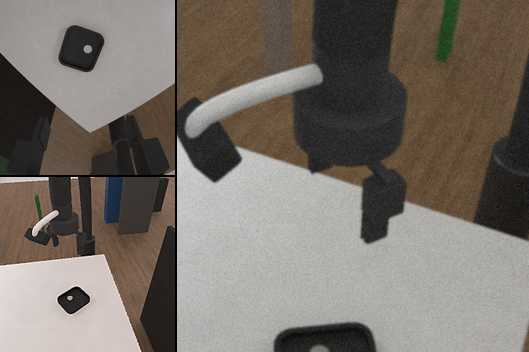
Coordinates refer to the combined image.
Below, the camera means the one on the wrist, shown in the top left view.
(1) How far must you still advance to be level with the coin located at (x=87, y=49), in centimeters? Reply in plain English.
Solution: The fingertips would draw even with the coin located at (x=87, y=49) after a forward move of 22.5 centimeters.
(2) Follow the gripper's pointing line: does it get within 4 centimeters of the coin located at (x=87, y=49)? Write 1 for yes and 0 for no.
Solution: 1
